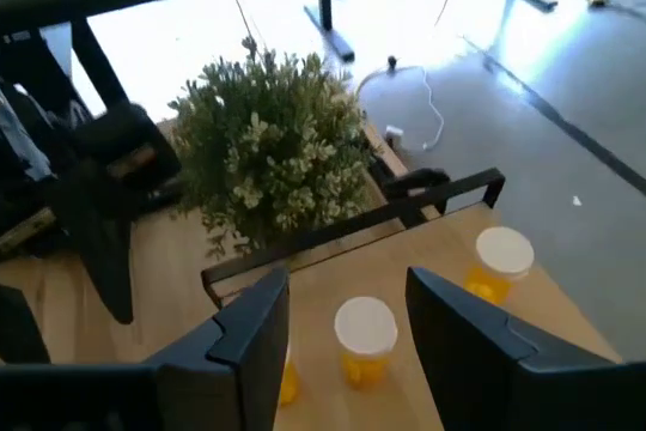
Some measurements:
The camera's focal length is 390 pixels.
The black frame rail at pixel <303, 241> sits 12.3 centimetres from the gripper's fingertips.
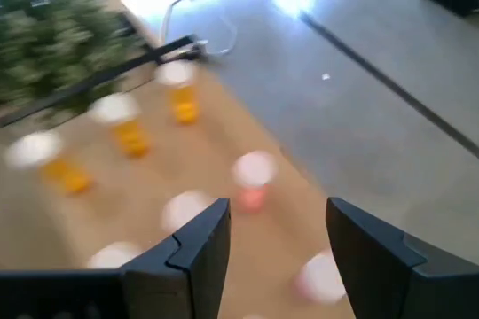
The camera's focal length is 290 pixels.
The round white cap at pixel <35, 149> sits 18.7 centimetres from the gripper's fingertips.
